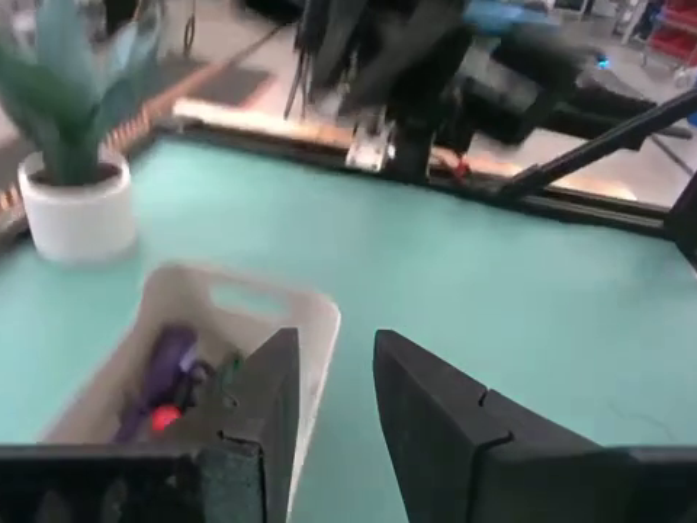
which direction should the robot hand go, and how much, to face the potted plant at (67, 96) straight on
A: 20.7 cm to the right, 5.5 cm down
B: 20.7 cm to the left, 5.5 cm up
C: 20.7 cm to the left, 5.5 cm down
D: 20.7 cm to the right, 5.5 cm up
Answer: B
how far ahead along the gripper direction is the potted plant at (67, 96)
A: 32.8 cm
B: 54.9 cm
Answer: A
